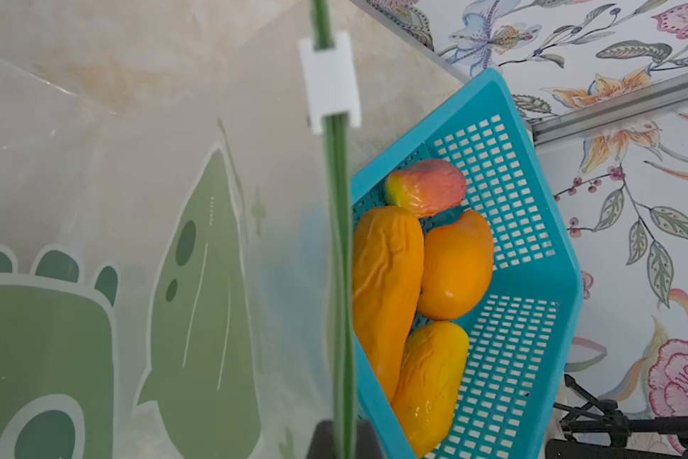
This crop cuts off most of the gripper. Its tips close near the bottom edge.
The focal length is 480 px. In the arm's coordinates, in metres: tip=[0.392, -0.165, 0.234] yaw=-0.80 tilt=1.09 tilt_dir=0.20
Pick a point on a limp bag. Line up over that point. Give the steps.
Limp bag: pixel (42, 440)
Where the gripper would land: (29, 407)
Error right in the picture ≈ 0.009 m
Error up in the picture ≈ -0.014 m
Picture right, in the arm's axes = (cos(yaw), sin(yaw)) = (cos(-0.80), sin(-0.80)) = (0.697, -0.717)
Picture up, in the arm's axes = (-sin(yaw), cos(yaw)) = (0.717, 0.697)
Move = error right · picture right + error up · picture up = 0.009 · (0.697, -0.717) + (-0.014) · (0.717, 0.697) = (-0.004, -0.016) m
Target = tip + move = (0.392, -0.165) + (-0.004, -0.016) = (0.388, -0.181) m
Distance to move = √((-0.004)² + (-0.016)²) = 0.016 m
Lined up before moving (within 0.02 m)? 0.016 < 0.02, so yes
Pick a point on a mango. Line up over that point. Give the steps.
Mango: pixel (458, 248)
Where the gripper would land: (29, 407)
Error right in the picture ≈ 0.317 m
Error up in the picture ≈ 0.121 m
Picture right, in the arm's axes = (cos(yaw), sin(yaw)) = (cos(-0.80), sin(-0.80)) = (0.697, -0.717)
Picture up, in the arm's axes = (-sin(yaw), cos(yaw)) = (0.717, 0.697)
Move = error right · picture right + error up · picture up = 0.317 · (0.697, -0.717) + 0.121 · (0.717, 0.697) = (0.308, -0.143) m
Target = tip + move = (0.392, -0.165) + (0.308, -0.143) = (0.700, -0.308) m
Distance to move = √(0.308² + (-0.143)²) = 0.340 m
Lined up before moving (within 0.02 m)? 0.340 ≥ 0.02, so no
